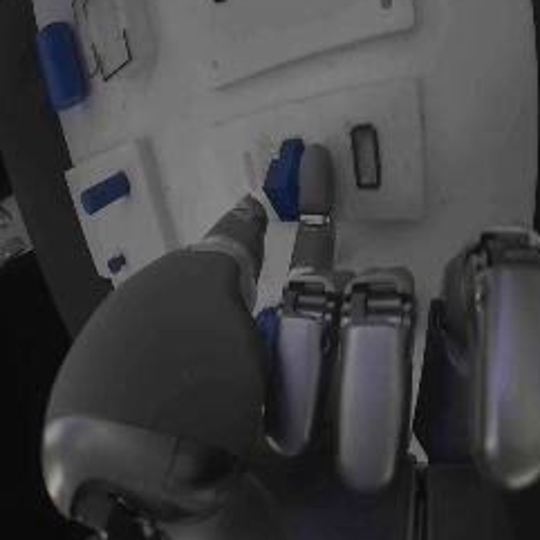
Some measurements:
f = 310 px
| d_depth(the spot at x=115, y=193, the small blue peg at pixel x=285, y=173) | 79 mm |
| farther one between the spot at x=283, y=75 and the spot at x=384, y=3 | the spot at x=283, y=75 |
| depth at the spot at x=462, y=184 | 119 mm |
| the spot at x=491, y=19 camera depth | 85 mm |
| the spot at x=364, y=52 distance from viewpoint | 117 mm |
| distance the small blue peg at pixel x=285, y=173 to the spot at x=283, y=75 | 44 mm |
